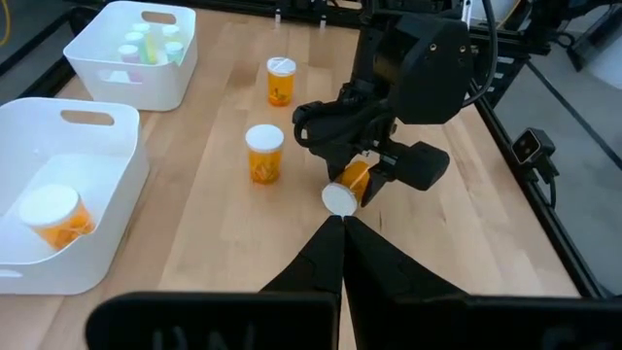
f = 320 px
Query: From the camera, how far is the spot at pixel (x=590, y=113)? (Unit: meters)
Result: Depth: 2.455 m.
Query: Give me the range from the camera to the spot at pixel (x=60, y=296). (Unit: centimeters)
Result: Depth: 28.9 cm.
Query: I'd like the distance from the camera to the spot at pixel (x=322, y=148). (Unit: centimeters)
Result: Estimated at 31.8 cm.
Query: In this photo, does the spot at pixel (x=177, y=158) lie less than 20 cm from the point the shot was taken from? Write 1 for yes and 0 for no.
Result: 0
